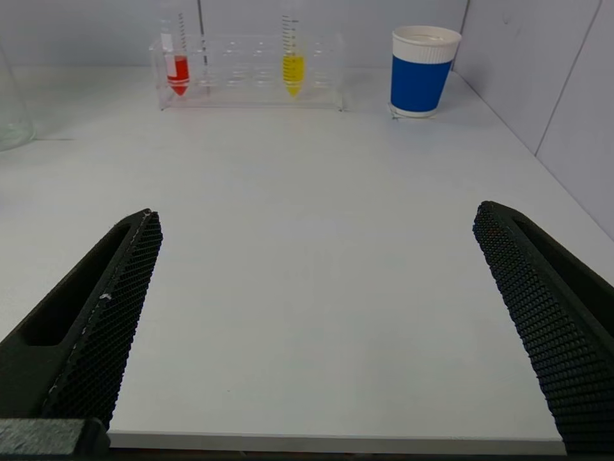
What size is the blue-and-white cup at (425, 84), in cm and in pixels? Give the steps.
Physical size ≈ 10.9 cm
Opposite edges: (424, 116), (427, 26)
Apparent size = √((427 - 424)² + (116 - 26)²) = 90 px
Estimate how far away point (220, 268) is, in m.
0.307
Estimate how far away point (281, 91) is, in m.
0.535
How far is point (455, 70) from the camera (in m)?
0.657
